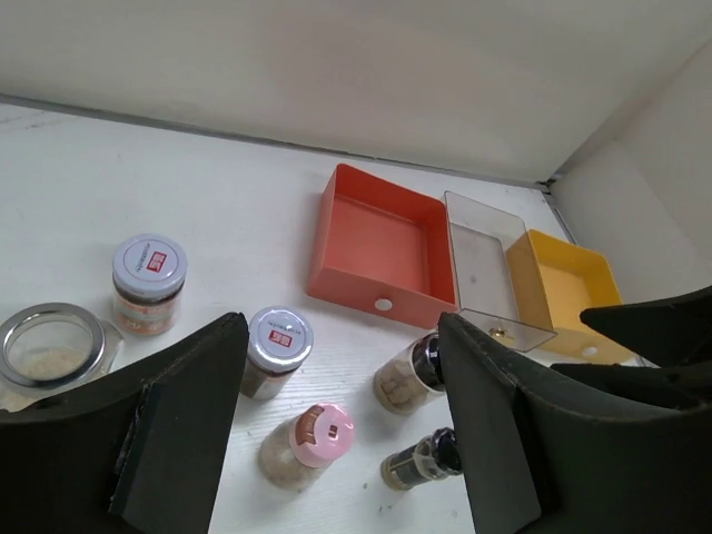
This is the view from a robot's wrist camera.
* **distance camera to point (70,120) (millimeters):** 538
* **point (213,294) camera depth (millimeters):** 492
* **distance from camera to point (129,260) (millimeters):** 372
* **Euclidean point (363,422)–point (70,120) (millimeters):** 513
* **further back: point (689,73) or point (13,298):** point (689,73)
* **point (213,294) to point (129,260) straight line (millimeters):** 129
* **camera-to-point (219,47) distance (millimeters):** 542
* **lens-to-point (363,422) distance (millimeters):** 484
